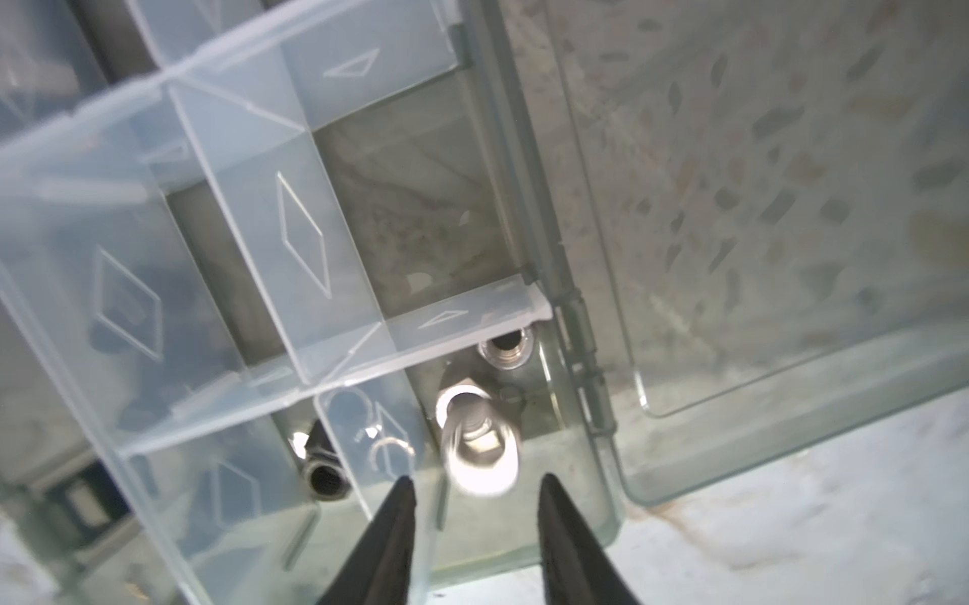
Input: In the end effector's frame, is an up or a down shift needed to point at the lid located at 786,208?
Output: up
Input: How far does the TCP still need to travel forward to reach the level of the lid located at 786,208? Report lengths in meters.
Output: approximately 0.063 m
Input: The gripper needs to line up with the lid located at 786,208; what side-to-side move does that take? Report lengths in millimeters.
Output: 115 mm to the right
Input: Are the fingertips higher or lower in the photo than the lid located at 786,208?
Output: lower
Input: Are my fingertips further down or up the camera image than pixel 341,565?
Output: up
